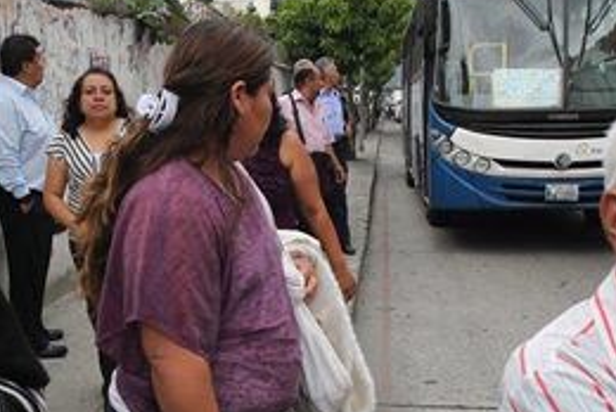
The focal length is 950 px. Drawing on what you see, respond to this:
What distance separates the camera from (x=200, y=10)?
11.3 m

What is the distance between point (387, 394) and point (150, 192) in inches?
157

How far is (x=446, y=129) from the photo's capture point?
9995 millimetres

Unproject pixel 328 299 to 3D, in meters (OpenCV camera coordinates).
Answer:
(0.05, 0.26, 2.60)

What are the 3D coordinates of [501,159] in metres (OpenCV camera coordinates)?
(1.88, -0.43, 9.64)

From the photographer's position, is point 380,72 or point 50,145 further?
point 380,72

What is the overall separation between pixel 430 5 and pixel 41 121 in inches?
222

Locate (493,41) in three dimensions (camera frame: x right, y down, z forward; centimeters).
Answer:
(183, -161, 991)

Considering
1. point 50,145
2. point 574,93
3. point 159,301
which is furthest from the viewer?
point 574,93

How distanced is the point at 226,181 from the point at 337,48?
2518cm

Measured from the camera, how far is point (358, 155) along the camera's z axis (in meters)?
25.7

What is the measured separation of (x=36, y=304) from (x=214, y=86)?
414cm

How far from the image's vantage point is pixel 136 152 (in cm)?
207

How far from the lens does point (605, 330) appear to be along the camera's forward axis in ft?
4.37

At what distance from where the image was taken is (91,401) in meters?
4.93

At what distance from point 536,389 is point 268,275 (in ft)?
2.70

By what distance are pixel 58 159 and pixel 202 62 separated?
3099 millimetres

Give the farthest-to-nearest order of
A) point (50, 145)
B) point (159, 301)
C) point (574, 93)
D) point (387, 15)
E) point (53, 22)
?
1. point (387, 15)
2. point (574, 93)
3. point (53, 22)
4. point (50, 145)
5. point (159, 301)

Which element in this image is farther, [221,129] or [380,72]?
[380,72]

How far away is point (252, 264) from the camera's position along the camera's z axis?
6.46 feet

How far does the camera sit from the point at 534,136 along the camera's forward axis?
9597 millimetres

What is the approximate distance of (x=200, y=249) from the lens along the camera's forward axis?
1.84 metres

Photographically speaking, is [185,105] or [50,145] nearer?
[185,105]
